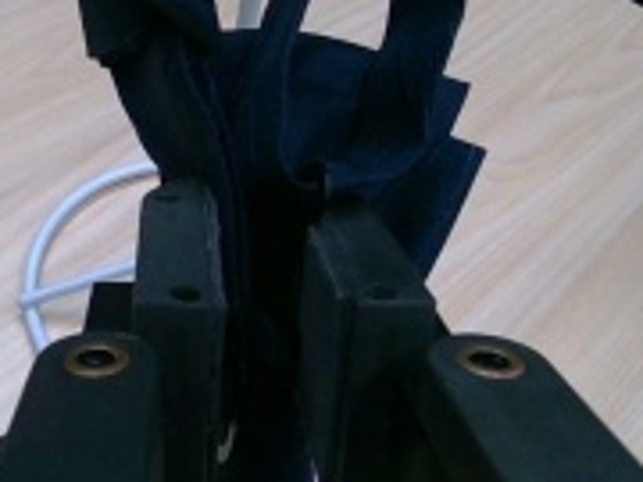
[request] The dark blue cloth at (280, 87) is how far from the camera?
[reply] 11.2 centimetres.
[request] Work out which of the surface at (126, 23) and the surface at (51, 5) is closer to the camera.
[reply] The surface at (126, 23).
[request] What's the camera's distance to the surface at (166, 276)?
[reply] 8.5 centimetres.
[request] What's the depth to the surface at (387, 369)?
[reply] 8.6 centimetres.
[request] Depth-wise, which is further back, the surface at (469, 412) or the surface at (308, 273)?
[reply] The surface at (308, 273).
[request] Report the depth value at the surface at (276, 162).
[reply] 11.0 centimetres.
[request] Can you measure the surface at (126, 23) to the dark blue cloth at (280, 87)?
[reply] 2.4 centimetres.
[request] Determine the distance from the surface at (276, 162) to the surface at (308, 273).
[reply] 2.0 centimetres.
